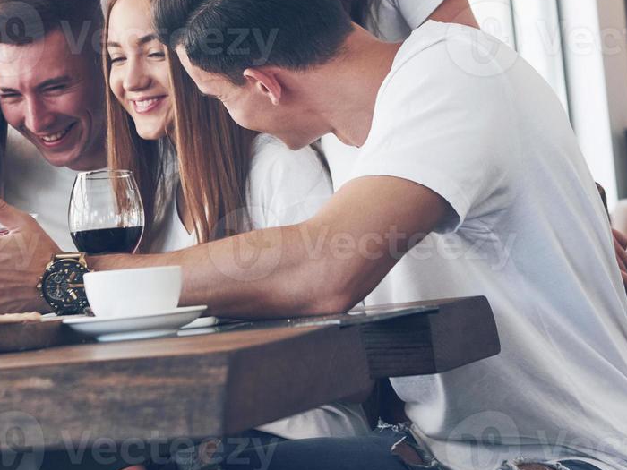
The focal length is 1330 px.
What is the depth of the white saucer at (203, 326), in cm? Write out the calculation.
Edges: (180, 328), (220, 325)
Real size ≈ 4.0 cm
Apparent size = √((220 − 180)² + (328 − 325)²) = 40 px
Depth = focal length × real size ÷ apparent size = 1330 × 4.0 ÷ 40 = 133.0 cm
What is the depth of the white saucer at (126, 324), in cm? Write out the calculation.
Edges: (65, 324), (205, 311)
Real size ≈ 12.8 cm
Apparent size = √((205 − 65)² + (324 − 311)²) = 141 px
Depth = focal length × real size ÷ apparent size = 1330 × 12.8 ÷ 141 = 120.7 cm
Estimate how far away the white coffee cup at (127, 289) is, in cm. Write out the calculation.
Edges: (86, 295), (182, 287)
Real size ≈ 9.0 cm
Apparent size = √((182 − 86)² + (295 − 287)²) = 96 px
Depth = focal length × real size ÷ apparent size = 1330 × 9.0 ÷ 96 = 124.7 cm
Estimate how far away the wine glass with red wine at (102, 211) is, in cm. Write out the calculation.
Edges: (106, 168), (106, 254)
Real size ≈ 9.9 cm
Apparent size = 254 − 168 = 86 px
Depth = focal length × real size ÷ apparent size = 1330 × 9.9 ÷ 86 = 153.1 cm
